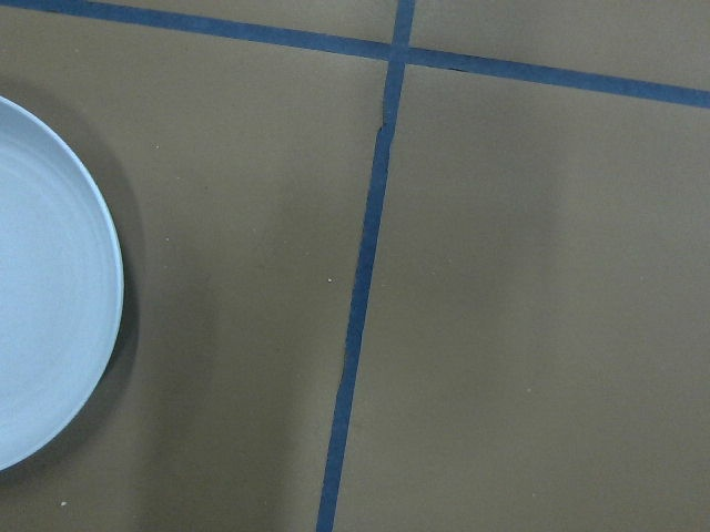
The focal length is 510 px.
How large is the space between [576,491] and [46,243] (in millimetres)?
354

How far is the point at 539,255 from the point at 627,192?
2.54 inches

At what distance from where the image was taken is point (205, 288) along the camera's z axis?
31.2cm

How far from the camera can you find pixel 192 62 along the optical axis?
309 millimetres

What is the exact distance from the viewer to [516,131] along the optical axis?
30.7 centimetres

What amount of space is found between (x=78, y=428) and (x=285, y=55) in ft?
0.854

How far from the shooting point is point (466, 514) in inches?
12.30

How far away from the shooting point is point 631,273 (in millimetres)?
309

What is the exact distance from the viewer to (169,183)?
0.310 meters

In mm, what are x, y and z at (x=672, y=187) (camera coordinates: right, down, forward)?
(190, -46, 307)

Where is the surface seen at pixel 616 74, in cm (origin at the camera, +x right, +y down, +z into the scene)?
(15.5, -11.4, 30.6)

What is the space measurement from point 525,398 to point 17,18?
1.264ft

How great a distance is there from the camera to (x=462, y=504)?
31.2 cm

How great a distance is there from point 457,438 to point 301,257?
145mm

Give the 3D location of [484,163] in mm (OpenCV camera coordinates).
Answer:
(77, -61, 308)

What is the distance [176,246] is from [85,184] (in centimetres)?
6.0

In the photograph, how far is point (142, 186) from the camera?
31.1cm

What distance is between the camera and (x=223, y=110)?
309 mm
